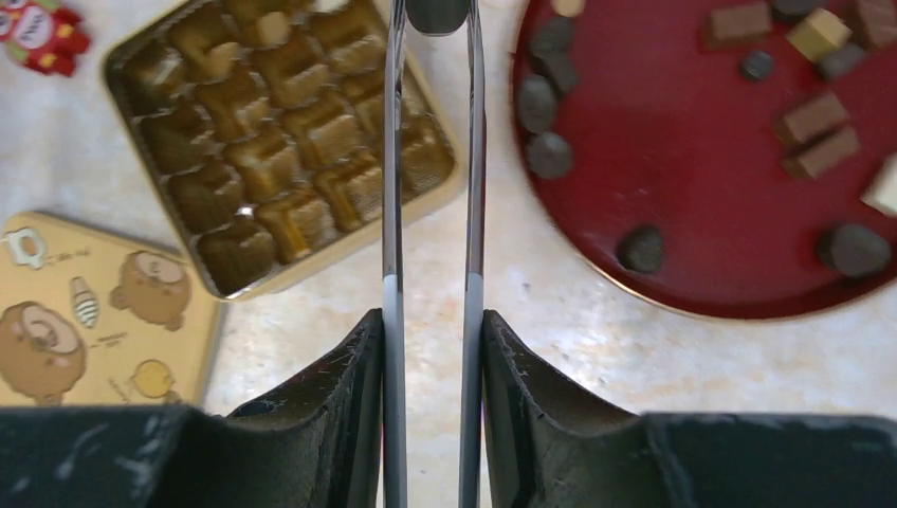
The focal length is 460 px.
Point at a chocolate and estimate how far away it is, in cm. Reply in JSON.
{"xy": [852, 249], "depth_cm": 27.9}
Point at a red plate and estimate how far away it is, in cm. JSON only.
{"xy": [664, 119], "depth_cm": 30.7}
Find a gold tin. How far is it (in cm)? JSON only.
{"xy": [244, 82], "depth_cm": 29.3}
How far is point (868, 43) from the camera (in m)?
0.282
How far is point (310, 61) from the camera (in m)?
0.301
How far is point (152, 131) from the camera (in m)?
0.292
